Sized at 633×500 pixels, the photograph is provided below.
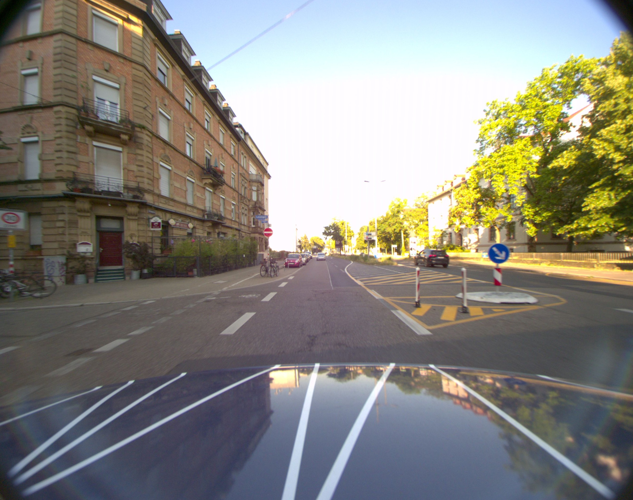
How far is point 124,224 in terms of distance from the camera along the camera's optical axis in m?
12.5

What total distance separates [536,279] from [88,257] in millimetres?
25162

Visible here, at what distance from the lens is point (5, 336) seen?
4854mm

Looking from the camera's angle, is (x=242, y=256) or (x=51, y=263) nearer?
(x=51, y=263)

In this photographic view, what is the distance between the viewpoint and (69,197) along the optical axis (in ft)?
34.6

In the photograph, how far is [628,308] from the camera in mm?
6452

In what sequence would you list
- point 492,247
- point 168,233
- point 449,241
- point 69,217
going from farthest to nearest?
point 449,241
point 492,247
point 168,233
point 69,217

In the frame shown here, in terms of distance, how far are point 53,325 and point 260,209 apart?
28.6 metres

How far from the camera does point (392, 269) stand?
774 inches

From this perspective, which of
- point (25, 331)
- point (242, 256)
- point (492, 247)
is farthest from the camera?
point (492, 247)

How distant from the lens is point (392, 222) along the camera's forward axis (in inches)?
1841

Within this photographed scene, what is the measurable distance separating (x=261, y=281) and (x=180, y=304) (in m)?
5.44

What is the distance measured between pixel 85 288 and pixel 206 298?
7391 mm

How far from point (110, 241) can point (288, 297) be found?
11.9 meters

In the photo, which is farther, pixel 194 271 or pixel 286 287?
pixel 194 271

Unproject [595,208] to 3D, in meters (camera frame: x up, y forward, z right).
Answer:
(2.89, 14.76, 18.42)

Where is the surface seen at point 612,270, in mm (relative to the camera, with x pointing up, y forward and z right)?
(-1204, 14483, 19199)

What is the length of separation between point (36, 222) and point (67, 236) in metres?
2.22

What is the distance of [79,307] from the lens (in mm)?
7284

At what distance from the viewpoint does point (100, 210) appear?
39.0 ft

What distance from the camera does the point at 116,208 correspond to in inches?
484

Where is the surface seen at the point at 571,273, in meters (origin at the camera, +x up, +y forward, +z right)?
(-1.47, 15.56, 17.78)
